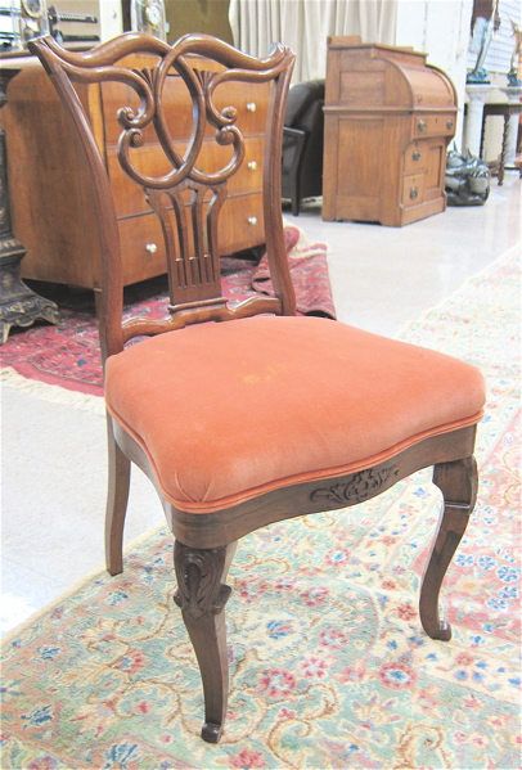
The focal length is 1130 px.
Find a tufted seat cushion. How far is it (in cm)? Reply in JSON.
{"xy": [280, 404], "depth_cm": 166.6}
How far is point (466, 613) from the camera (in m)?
2.079
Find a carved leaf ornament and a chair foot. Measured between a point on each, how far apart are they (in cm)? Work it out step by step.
Carved leaf ornament: pixel (356, 486), depth ~ 170.8 cm
Chair foot: pixel (207, 625), depth ~ 166.3 cm
Gap in the image plane ~ 29.9 cm
Depth gap = 170.8 - 166.3 = 4.5 cm
Straight-line distance = sqrt(gap in the image plane**2 + depth gap**2) = sqrt(29.9**2 + 4.5**2) = 30.2 cm
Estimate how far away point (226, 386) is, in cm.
171.8
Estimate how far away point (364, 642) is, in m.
2.000
